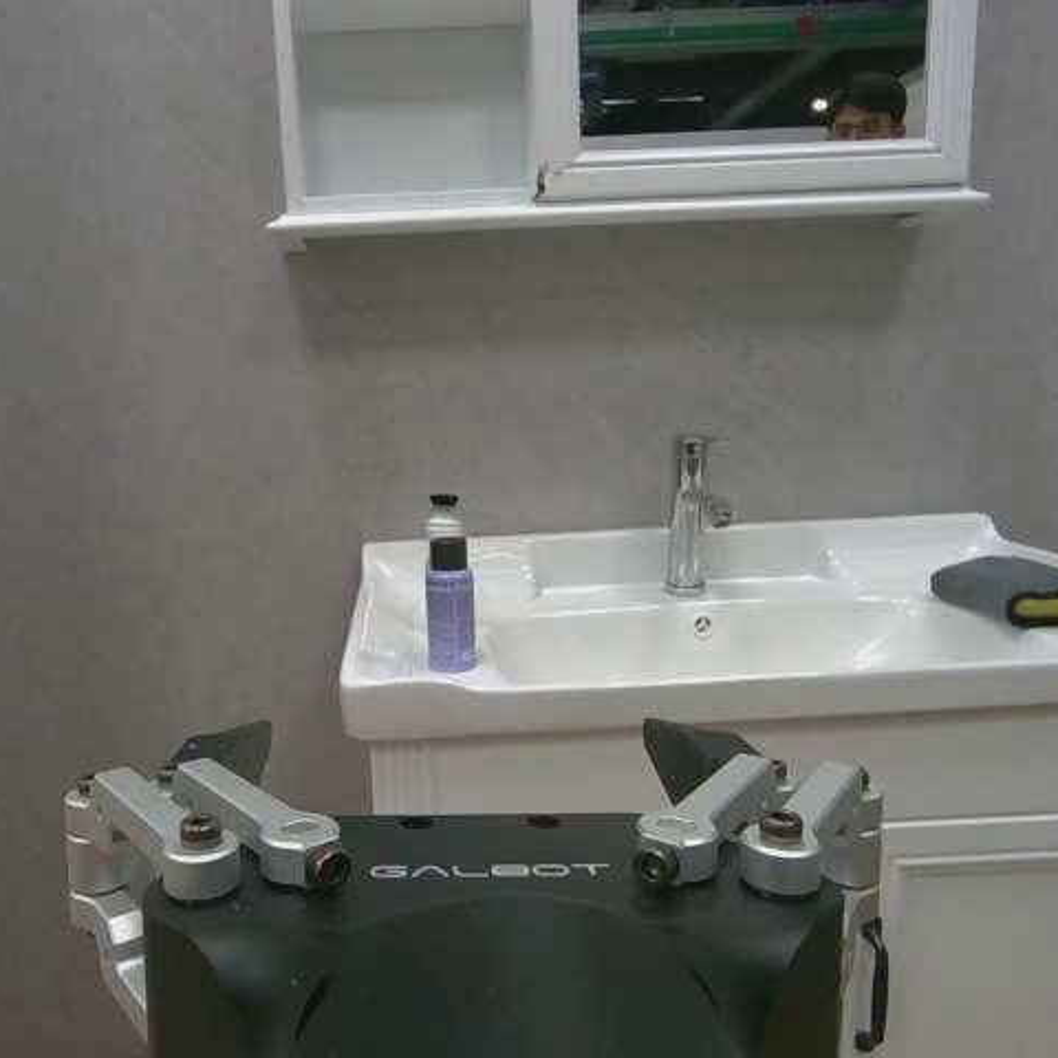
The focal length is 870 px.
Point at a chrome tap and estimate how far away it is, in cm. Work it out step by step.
Pixel: (699, 505)
Edges: (696, 594), (707, 436)
Apparent size = sqrt((707 - 696)^2 + (594 - 436)^2) = 158 px
Physical size: about 19.4 cm
Depth = focal length * physical size / apparent size = 870 * 19.4 / 158 = 106.8 cm
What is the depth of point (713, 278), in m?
1.074
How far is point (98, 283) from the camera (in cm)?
106.0
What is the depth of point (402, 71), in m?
1.023
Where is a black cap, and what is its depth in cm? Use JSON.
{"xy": [448, 549], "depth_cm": 77.6}
